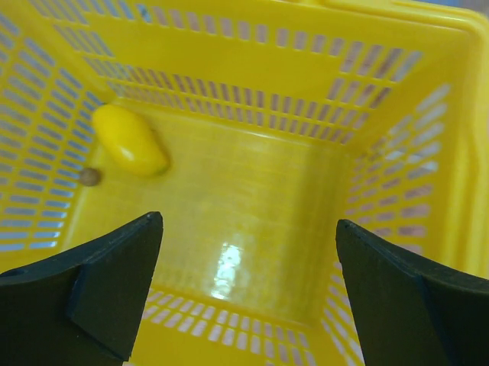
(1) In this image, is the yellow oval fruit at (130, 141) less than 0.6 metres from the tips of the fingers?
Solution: Yep.
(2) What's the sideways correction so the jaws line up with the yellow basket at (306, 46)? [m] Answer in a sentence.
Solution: Relative to the jaws, the side-to-side position of the yellow basket at (306, 46) is 0.045 metres to the right.
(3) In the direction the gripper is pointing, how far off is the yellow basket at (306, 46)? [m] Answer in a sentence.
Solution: The forward distance from the fingertips along the gripper's pointing direction to the yellow basket at (306, 46) is 0.174 metres.
